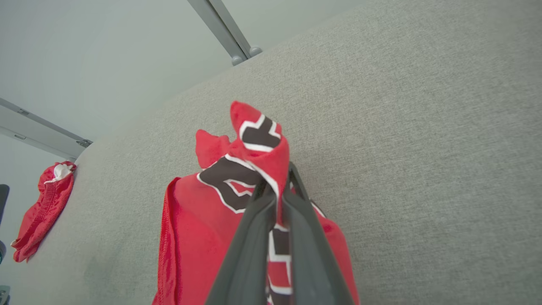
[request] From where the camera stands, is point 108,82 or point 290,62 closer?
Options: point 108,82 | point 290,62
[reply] point 290,62
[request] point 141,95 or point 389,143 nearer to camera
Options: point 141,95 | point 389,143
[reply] point 389,143
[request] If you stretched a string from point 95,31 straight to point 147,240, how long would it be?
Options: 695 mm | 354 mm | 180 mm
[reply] 695 mm
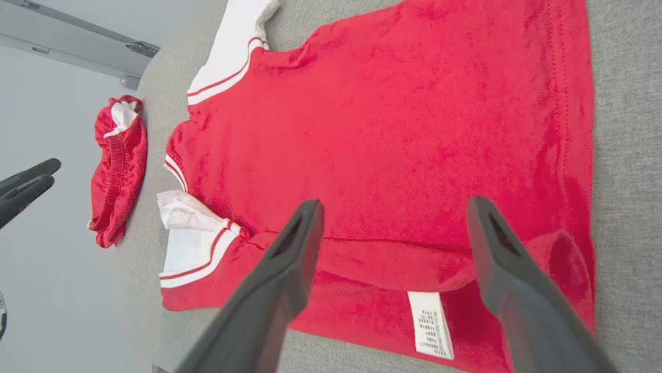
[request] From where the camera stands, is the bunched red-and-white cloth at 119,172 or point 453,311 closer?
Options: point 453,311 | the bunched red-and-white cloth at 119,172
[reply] point 453,311
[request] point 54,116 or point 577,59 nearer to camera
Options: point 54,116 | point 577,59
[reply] point 577,59
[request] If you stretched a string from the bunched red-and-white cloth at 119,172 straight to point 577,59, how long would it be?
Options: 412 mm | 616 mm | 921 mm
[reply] 616 mm
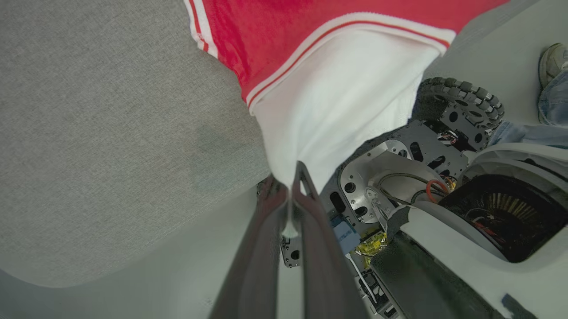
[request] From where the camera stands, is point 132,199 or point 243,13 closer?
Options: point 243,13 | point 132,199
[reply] point 243,13
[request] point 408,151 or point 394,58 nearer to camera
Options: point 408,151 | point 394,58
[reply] point 394,58
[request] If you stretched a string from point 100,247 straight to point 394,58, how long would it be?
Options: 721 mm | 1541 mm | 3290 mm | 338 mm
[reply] 338 mm
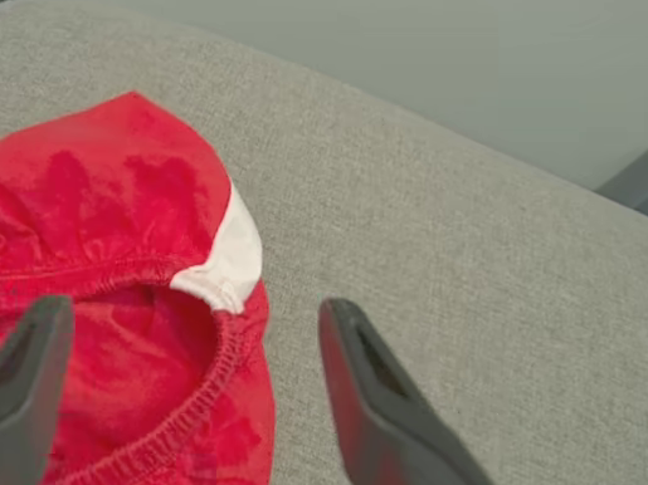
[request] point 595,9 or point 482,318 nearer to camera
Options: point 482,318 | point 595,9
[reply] point 482,318
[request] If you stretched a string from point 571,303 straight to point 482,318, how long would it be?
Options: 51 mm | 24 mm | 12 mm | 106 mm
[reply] 51 mm
